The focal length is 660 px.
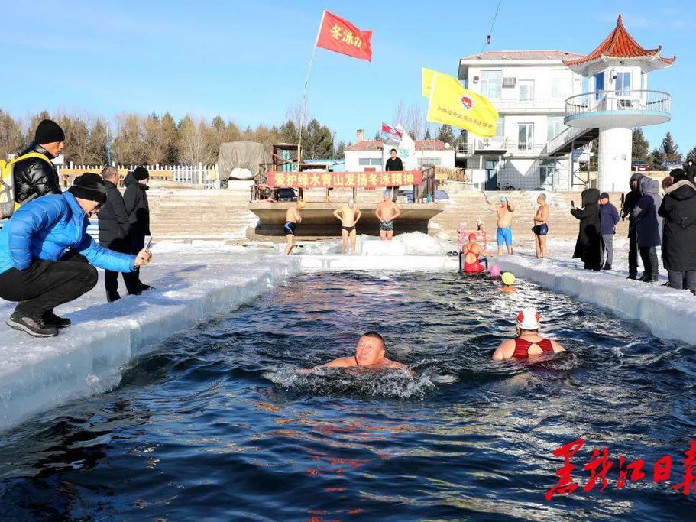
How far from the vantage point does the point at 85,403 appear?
541 cm

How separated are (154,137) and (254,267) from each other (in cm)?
5864

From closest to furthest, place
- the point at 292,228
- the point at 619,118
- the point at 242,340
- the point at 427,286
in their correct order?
1. the point at 242,340
2. the point at 427,286
3. the point at 292,228
4. the point at 619,118

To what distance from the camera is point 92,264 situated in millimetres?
6726

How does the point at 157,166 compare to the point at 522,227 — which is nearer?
the point at 522,227

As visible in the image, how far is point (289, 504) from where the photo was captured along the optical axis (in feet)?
12.1

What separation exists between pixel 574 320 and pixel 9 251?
24.4ft

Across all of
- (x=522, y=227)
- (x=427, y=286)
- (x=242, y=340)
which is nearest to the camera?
(x=242, y=340)

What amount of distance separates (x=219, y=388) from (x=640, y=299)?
6113 mm

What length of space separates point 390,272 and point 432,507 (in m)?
12.2

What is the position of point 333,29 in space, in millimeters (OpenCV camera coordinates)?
(-461, -7362, 20942)

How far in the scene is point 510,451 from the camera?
14.7ft

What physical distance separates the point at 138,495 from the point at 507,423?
277 centimetres

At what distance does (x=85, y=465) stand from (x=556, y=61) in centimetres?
4817

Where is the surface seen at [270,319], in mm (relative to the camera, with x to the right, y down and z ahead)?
(-1142, 862, 9659)

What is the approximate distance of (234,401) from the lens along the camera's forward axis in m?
5.69

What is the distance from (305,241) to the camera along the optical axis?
23499mm

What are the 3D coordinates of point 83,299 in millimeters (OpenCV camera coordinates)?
(-3895, 563, 9738)

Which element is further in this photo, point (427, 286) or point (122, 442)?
point (427, 286)

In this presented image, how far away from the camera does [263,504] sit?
370cm

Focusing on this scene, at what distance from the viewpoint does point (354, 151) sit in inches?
2132

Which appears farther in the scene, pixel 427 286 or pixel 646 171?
pixel 646 171

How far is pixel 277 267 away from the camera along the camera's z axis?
46.9 feet
